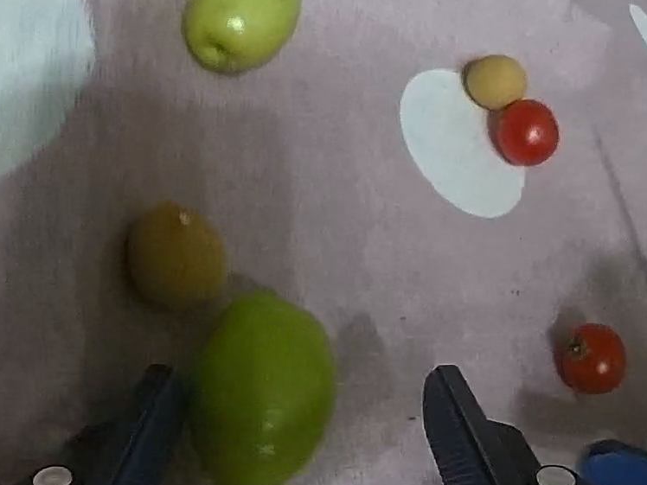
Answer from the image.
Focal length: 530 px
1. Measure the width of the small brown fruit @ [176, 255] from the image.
~2.6 cm
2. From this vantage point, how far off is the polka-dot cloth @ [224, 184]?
~16.3 cm
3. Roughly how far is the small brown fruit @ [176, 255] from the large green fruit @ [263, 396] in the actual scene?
~4.0 cm
